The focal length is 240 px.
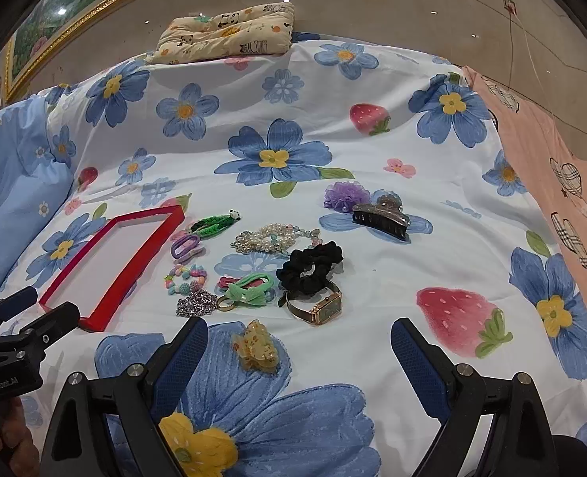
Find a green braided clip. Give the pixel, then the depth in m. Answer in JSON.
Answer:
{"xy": [213, 225], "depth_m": 0.383}

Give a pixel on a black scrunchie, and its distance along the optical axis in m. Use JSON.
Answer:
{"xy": [310, 266], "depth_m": 0.288}

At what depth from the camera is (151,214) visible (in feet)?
1.470

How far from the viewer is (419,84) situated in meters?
0.523

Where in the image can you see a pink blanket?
[561, 186]

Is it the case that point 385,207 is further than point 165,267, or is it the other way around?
point 385,207

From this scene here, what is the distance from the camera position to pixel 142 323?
0.230m

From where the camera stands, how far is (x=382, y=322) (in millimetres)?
211

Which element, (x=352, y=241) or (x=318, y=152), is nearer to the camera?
(x=352, y=241)

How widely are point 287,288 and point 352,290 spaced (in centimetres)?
7.1

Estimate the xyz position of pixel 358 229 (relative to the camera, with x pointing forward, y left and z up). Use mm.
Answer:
(340, -92, 14)

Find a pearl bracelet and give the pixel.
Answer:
(273,237)

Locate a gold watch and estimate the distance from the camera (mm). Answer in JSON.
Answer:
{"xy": [324, 310], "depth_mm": 224}

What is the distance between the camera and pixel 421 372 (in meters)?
0.072

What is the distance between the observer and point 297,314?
0.235 metres

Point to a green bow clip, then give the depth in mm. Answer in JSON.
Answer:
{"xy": [249, 290], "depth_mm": 249}

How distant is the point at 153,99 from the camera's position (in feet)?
1.719

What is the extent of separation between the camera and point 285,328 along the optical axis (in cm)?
22.0

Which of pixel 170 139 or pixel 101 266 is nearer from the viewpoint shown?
pixel 101 266

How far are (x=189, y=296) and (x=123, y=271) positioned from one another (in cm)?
11.1

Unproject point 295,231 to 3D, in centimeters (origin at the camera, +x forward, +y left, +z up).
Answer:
(35.1, -0.3, 1.1)

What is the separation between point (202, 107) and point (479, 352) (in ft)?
2.466

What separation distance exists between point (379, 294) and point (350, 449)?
0.537ft
